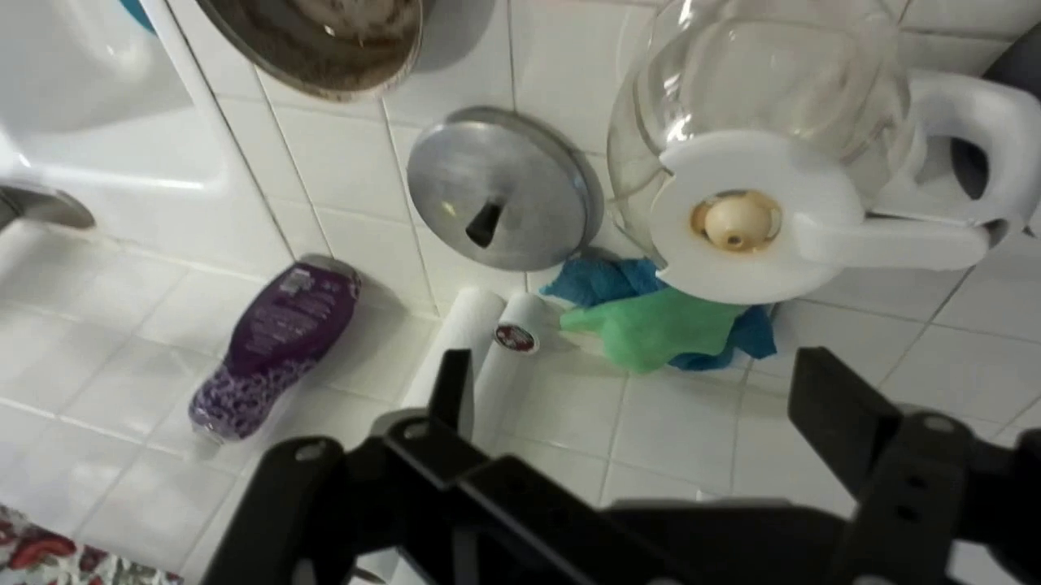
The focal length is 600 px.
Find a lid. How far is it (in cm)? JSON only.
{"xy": [497, 181], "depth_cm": 46.7}
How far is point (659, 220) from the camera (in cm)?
28.6
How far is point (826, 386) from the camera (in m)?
0.142
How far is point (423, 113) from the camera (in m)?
0.465
